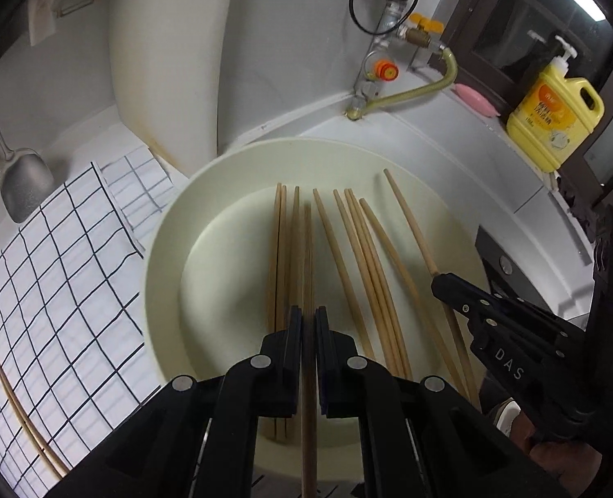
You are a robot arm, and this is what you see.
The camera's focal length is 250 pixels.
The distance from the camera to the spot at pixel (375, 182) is 0.27 m.
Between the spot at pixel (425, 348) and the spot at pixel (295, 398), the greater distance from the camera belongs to the spot at pixel (425, 348).
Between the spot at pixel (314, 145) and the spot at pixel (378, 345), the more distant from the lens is the spot at pixel (314, 145).
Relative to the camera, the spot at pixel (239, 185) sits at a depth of 0.23 m.
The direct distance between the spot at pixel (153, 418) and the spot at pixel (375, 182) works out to 0.28 m.
